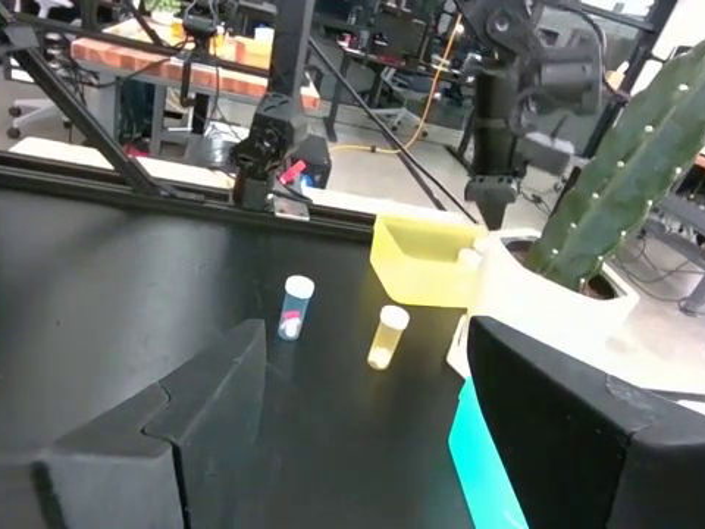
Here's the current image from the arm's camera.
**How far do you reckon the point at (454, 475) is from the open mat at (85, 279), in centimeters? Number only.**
38.8

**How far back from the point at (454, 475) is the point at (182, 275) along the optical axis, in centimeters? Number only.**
13.0

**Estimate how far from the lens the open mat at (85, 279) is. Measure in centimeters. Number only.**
46.6

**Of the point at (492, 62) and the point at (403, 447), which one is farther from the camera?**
point at (492, 62)

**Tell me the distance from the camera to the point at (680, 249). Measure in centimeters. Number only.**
308.8

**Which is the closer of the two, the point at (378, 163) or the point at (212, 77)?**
point at (212, 77)

